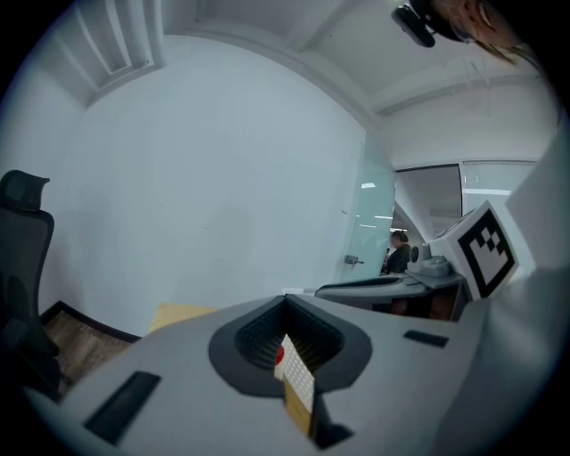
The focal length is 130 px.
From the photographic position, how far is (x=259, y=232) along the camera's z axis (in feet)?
2.78

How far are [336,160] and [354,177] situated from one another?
282 millimetres

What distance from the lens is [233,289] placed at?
2.633 ft

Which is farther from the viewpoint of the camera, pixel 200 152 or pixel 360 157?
pixel 360 157

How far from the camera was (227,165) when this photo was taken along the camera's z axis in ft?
2.34

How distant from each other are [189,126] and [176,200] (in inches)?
17.61

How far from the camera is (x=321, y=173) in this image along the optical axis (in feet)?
3.35

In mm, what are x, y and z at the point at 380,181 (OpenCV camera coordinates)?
(1098, -538, 1301)

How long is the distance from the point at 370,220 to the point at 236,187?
1272mm

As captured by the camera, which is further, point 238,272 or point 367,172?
point 367,172

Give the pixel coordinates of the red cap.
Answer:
(280, 354)

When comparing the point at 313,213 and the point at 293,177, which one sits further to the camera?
the point at 313,213

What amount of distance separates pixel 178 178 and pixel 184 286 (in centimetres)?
62.7

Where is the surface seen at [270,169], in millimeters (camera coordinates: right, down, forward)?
(-94, -383, 833)

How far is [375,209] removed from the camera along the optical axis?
1277mm

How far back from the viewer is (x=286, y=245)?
94.5 centimetres

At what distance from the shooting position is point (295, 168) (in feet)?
3.00

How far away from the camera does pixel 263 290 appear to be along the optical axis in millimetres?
900
